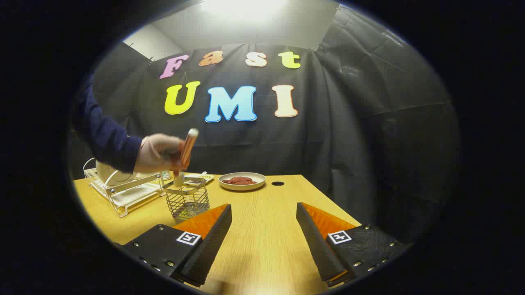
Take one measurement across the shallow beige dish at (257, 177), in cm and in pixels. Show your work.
Actual size: about 20.0 cm
Opposite edges: (219, 181), (265, 181)
Size in pixels = 265 - 219 = 46 px
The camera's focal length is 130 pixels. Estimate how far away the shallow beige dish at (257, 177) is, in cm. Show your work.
Depth = focal length * actual size / size in pixels = 130 * 20.0 / 46 = 56.5 cm
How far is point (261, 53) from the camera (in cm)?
87.0
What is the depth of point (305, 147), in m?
0.887
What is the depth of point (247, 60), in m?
0.859
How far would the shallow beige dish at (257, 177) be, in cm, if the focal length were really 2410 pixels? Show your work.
Depth = focal length * actual size / size in pixels = 2410 * 20.0 / 46 = 1047.8 cm
